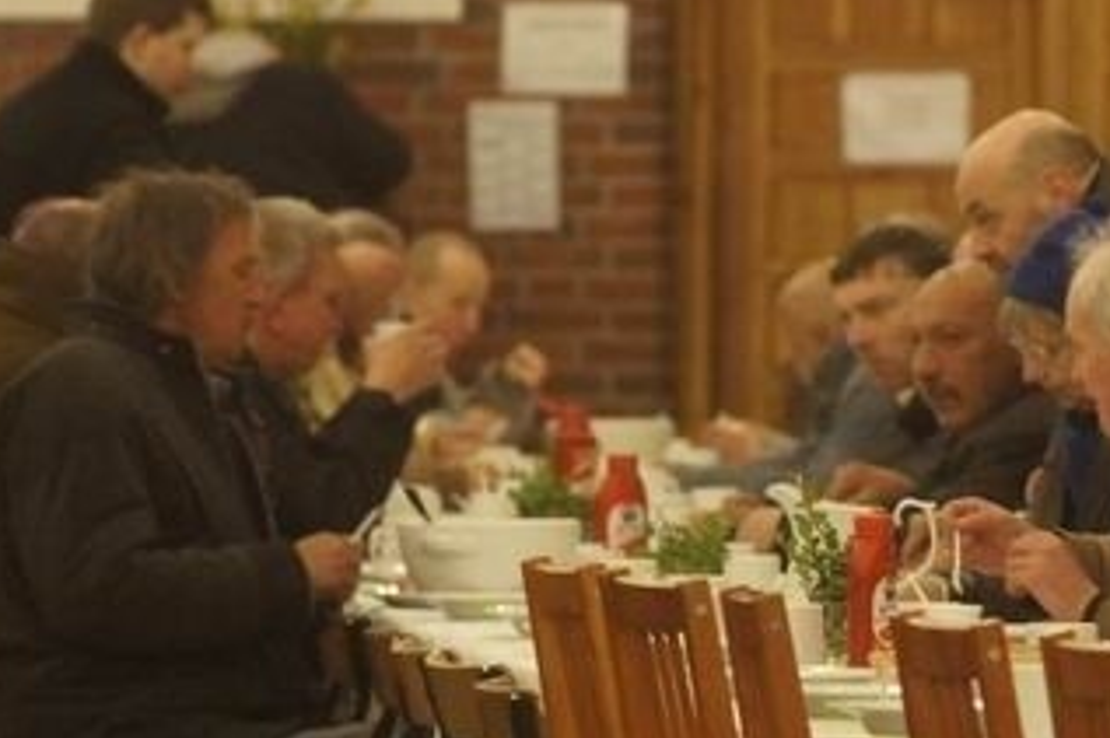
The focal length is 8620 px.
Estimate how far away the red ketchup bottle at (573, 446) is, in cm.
1624.4
